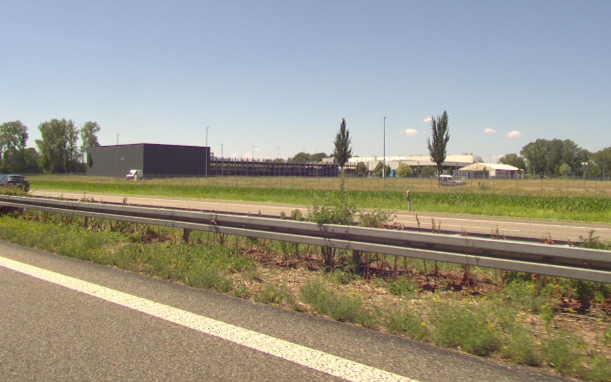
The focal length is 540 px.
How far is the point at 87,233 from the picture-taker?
11710 millimetres

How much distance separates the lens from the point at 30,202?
45.7 ft

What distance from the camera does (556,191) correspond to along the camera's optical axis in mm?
56537

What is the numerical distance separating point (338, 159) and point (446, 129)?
16.3 metres

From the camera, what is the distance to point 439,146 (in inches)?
2594

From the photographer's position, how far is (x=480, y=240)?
5.86 m

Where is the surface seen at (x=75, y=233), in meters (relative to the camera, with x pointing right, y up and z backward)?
(-4.83, -0.86, -11.26)

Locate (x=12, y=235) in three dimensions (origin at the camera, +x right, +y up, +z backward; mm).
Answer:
(-6217, -907, -11372)

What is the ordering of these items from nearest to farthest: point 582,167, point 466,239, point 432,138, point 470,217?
point 466,239, point 470,217, point 582,167, point 432,138

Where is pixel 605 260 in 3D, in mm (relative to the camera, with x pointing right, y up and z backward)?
(2821, -630, -5111)

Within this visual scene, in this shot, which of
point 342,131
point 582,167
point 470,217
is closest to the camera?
point 470,217

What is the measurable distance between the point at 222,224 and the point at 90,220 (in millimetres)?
5308

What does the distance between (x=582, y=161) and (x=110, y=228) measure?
57534 mm

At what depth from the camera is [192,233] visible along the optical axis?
37.0ft

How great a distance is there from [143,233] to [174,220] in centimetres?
182

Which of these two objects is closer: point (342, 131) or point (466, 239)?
point (466, 239)

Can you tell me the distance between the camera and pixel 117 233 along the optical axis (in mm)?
11083

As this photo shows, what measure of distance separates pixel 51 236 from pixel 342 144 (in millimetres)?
65449

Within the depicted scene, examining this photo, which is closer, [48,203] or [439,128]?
[48,203]

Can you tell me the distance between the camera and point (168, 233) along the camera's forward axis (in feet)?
40.1

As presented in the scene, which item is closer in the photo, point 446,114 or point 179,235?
point 179,235

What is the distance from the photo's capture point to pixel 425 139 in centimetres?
6614

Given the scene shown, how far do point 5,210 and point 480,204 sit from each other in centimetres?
2436
